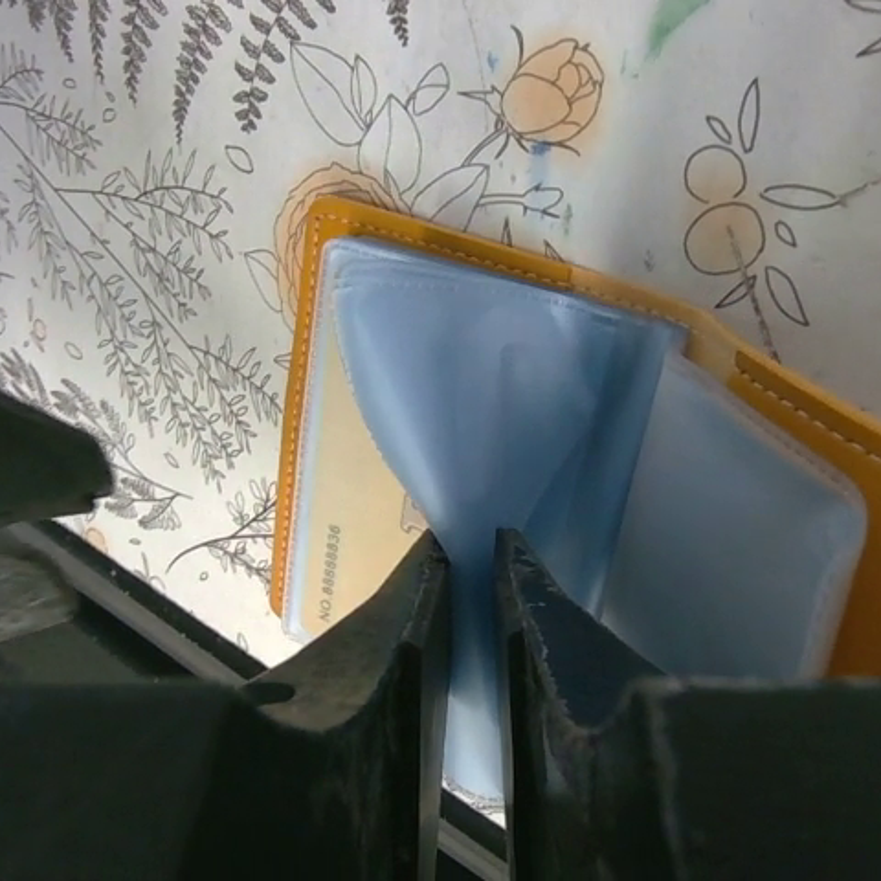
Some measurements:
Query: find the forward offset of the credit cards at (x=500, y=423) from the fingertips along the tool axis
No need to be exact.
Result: 1 cm.
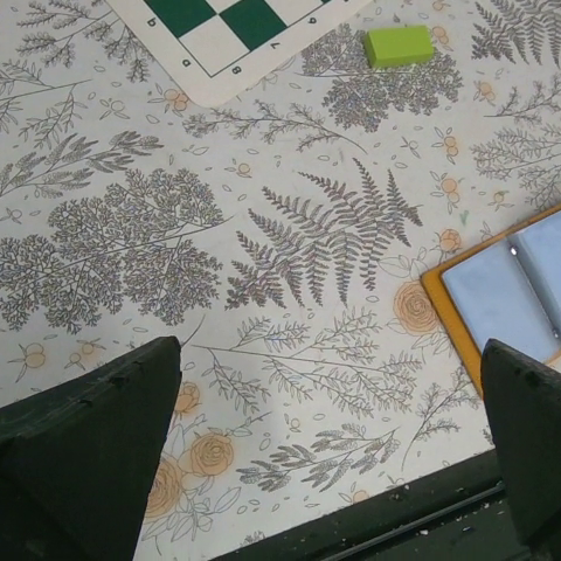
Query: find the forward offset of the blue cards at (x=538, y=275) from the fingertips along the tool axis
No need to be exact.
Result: 17 cm.
